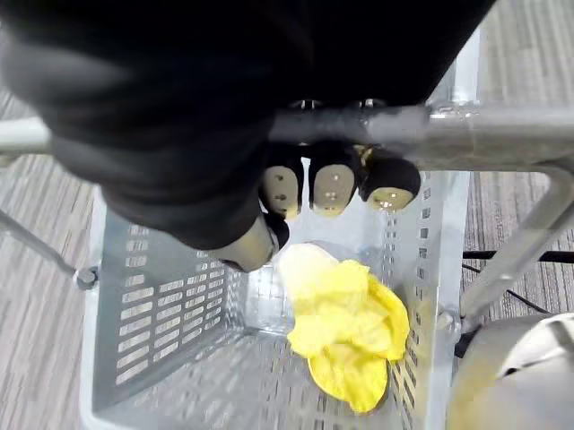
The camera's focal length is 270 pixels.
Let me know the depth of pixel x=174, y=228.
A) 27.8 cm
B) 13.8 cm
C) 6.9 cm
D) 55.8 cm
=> C
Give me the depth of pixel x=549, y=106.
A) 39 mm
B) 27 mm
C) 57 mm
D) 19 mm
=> C
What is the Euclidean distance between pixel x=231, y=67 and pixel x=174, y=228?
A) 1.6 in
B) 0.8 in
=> A
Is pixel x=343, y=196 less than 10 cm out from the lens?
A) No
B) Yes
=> B
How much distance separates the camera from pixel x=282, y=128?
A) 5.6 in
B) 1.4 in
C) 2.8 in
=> C
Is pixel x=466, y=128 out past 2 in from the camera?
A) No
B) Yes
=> B
